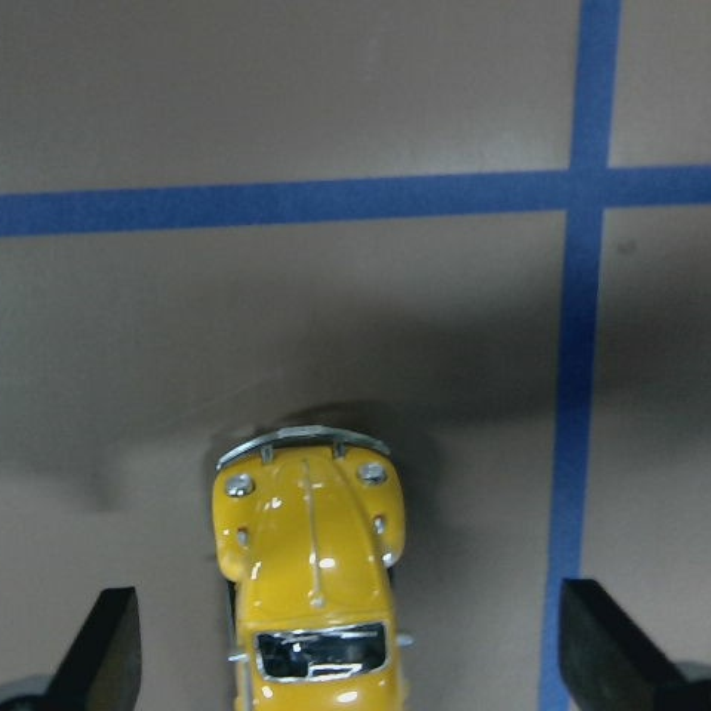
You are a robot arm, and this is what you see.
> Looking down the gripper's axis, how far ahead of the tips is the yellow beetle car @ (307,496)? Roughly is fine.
Approx. 1 centimeter
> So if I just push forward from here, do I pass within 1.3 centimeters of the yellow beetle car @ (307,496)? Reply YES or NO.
NO
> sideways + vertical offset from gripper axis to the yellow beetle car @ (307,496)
0.8 centimeters left / 2.3 centimeters up
